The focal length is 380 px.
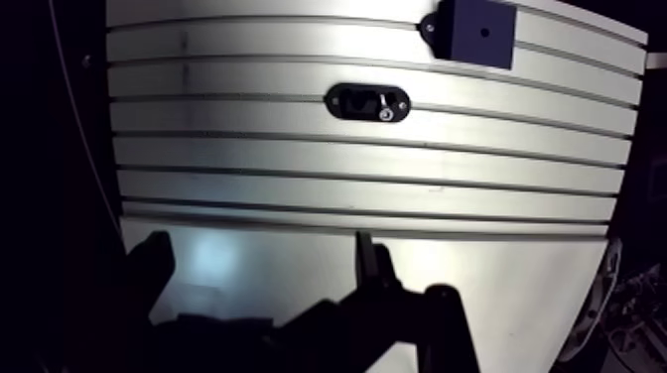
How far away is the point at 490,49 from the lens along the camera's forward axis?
364 mm

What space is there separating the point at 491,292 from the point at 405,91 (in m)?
0.344

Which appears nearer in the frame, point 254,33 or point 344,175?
point 254,33

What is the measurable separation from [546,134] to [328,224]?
0.337 metres

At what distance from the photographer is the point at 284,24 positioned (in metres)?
0.424

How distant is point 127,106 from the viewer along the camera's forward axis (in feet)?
1.516

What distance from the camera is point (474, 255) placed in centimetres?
53.1

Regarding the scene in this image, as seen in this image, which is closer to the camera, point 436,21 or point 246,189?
point 436,21

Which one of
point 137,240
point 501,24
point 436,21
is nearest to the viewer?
point 501,24

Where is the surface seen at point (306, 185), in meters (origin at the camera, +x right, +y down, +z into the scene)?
(-0.031, -0.016, 0.503)

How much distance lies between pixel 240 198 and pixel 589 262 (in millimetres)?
577

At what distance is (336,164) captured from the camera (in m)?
0.491

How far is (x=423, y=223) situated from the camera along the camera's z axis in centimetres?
52.3

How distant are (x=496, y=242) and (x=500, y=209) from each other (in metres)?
0.050

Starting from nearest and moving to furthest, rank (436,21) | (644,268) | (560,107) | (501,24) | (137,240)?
(501,24), (436,21), (560,107), (137,240), (644,268)

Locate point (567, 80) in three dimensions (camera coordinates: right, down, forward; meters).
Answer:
(0.330, -0.161, 0.435)

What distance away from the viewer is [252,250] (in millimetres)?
530

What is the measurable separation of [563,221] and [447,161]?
0.774 ft

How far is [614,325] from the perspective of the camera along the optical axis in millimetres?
1565

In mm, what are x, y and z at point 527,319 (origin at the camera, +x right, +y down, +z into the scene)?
(348, 216, 578)

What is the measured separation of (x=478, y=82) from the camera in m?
0.445

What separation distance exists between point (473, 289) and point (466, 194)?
6.26 inches

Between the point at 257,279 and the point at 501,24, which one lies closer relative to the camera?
the point at 501,24
